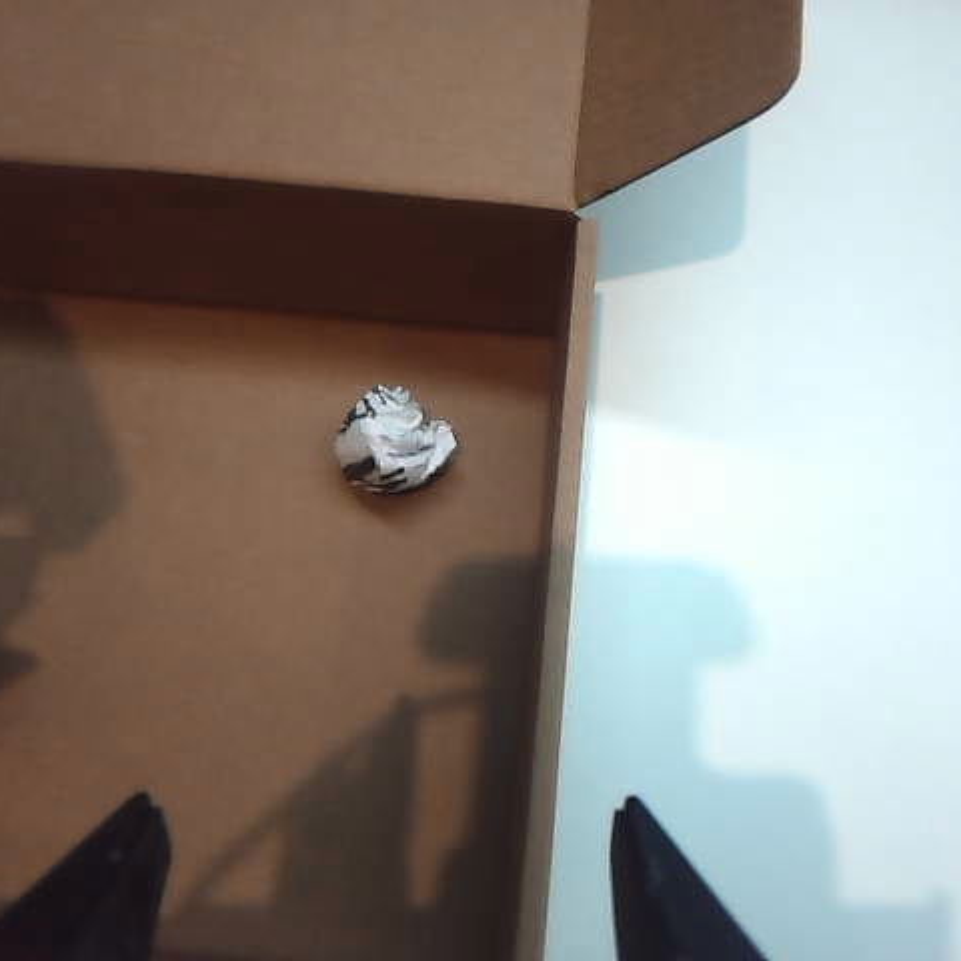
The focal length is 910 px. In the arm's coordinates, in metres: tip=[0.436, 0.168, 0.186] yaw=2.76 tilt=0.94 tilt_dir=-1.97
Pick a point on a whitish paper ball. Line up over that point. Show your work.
Whitish paper ball: pixel (391, 449)
Going straight down, the gripper lands at: (438, 844)
Error right in the image ≈ -0.016 m
Error up in the image ≈ 0.098 m
Image right, in the arm's axes = (cos(yaw), sin(yaw)) = (cos(2.76), sin(2.76)) = (-0.928, 0.372)
Image up, in the arm's axes = (-sin(yaw), cos(yaw)) = (-0.372, -0.928)
Move = error right · image right + error up · image up = -0.016 · (-0.928, 0.372) + 0.098 · (-0.372, -0.928) = (-0.022, -0.097) m
Goal = tip + move = (0.436, 0.168) + (-0.022, -0.097) = (0.414, 0.071) m
Length of the move = √((-0.022)² + (-0.097)²) = 0.099 m
Already lined up (within 0.02 m)? 0.099 ≥ 0.02, so no
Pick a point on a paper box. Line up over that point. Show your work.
Paper box: pixel (141, 231)
Going straight down, the gripper lands at: (438, 844)
Error right in the image ≈ -0.088 m
Error up in the image ≈ 0.158 m
Image right, in the arm's axes = (cos(yaw), sin(yaw)) = (cos(2.76), sin(2.76)) = (-0.928, 0.372)
Image up, in the arm's axes = (-sin(yaw), cos(yaw)) = (-0.372, -0.928)
Move = error right · image right + error up · image up = -0.088 · (-0.928, 0.372) + 0.158 · (-0.372, -0.928) = (0.023, -0.179) m
Goal = tip + move = (0.436, 0.168) + (0.023, -0.179) = (0.459, -0.011) m
Length of the move = √(0.023² + (-0.179)²) = 0.180 m
Already lined up (within 0.02 m)? 0.180 ≥ 0.02, so no
